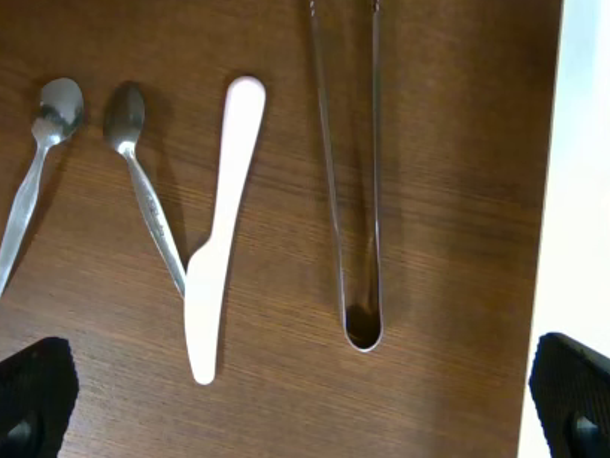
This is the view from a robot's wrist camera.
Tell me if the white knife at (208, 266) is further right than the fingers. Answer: Nope.
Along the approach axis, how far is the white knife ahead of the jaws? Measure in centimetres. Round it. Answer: Approximately 16 cm.
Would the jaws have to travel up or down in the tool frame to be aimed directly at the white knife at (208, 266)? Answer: Down.
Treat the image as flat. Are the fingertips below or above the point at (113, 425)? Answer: Above.
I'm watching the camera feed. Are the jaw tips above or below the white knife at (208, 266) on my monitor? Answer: Below.
